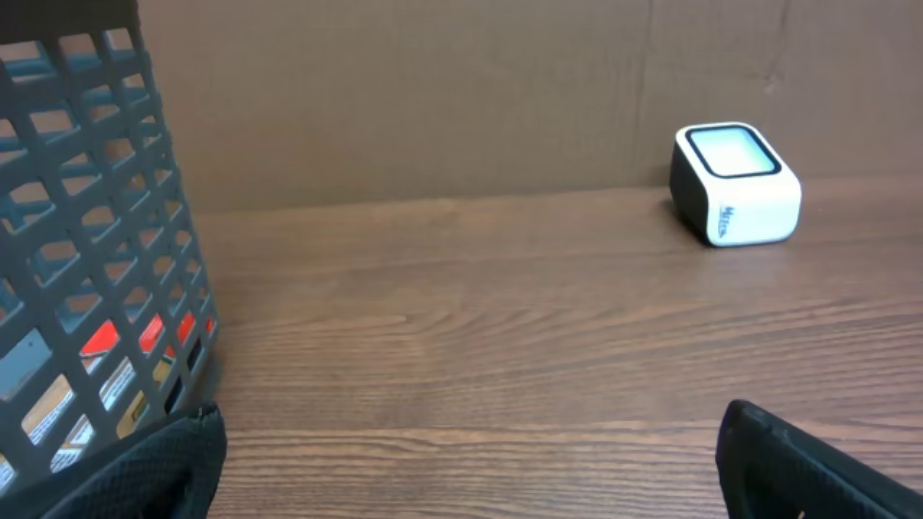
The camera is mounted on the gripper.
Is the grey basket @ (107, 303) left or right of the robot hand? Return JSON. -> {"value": "left"}
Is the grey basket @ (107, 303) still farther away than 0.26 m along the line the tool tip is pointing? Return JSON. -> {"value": false}
